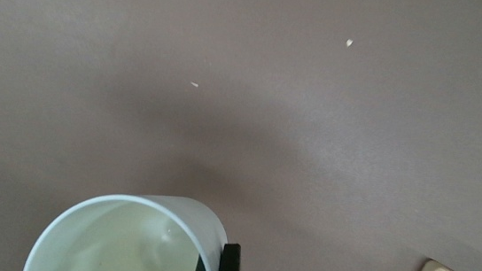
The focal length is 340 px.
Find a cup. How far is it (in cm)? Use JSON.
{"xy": [112, 244], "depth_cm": 17.8}
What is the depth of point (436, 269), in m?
0.25
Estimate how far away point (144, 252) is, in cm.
20.0
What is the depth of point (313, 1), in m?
0.27
